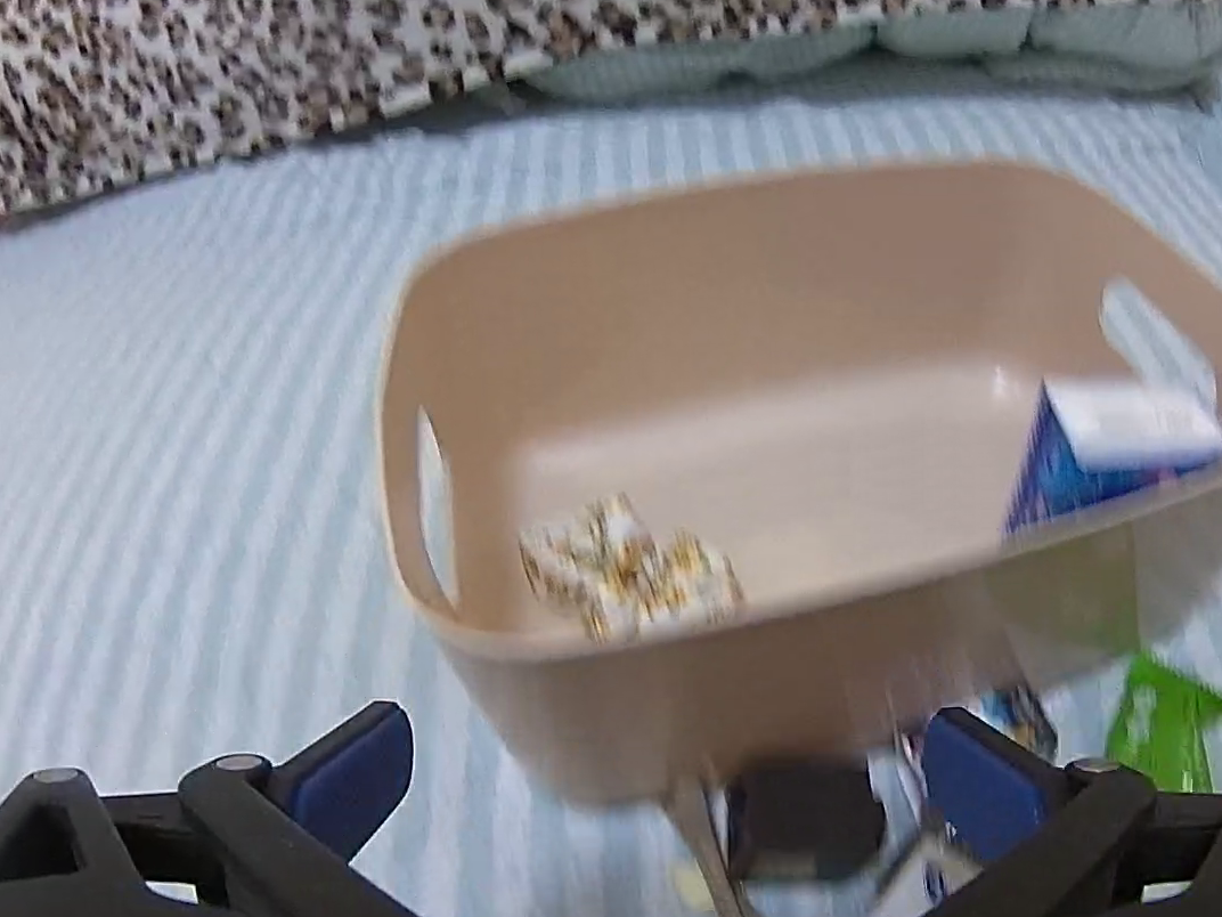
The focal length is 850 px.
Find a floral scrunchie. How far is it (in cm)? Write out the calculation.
Location: (629, 567)
Edges: (529, 585), (710, 548)
Size in the image = sqrt((710 - 529)^2 + (585 - 548)^2) = 185 px
Physical size ≈ 7.3 cm
Depth = focal length * physical size / size in the image = 850 * 7.3 / 185 = 33.5 cm
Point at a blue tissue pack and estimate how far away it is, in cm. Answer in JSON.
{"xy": [1105, 449], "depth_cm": 24.6}
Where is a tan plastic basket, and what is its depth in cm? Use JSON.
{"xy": [842, 666], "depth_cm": 21.8}
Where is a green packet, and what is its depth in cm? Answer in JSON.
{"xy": [1166, 724], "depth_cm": 25.9}
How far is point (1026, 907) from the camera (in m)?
0.066
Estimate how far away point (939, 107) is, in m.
0.612
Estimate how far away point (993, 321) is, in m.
0.392
